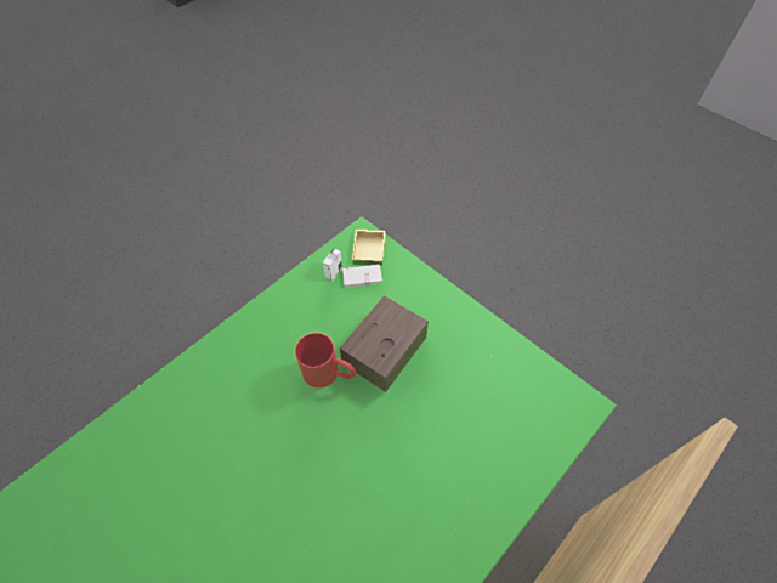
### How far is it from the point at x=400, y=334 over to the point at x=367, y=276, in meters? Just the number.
0.192

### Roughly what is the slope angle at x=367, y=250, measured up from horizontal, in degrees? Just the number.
0

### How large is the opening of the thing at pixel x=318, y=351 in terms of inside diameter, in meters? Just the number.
0.066

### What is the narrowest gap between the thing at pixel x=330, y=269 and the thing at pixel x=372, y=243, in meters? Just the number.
0.024

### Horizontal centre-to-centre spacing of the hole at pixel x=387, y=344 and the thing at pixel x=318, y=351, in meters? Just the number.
0.132

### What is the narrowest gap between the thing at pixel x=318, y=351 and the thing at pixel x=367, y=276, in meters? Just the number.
0.162

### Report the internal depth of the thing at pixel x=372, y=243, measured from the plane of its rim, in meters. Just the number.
0.018

